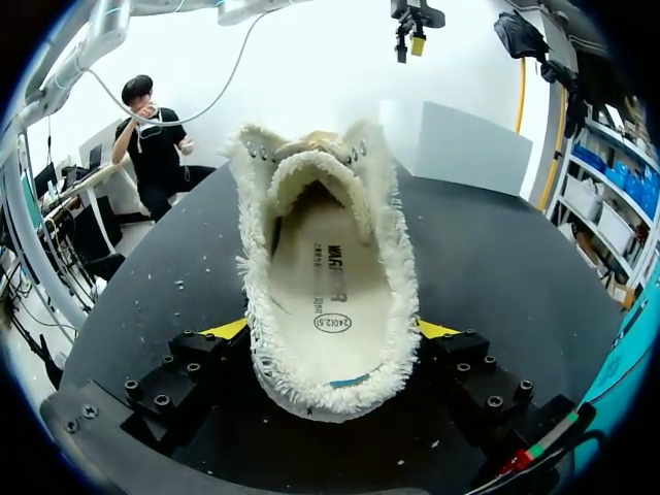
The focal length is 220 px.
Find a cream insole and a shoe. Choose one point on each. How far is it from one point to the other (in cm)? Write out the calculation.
Cream insole: pixel (324, 290), depth ≈ 11.2 cm
Shoe: pixel (383, 257), depth ≈ 9.3 cm
Offset in the image plane ≈ 3.2 cm
Depth offset = 11.2 - 9.3 = 1.9 cm
Distance = √(offset in the image plane² + depth offset²) = √(3.2² + 1.9²) = 3.7 cm
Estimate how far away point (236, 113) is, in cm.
124.3
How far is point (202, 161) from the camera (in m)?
1.43
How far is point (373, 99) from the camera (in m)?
1.21
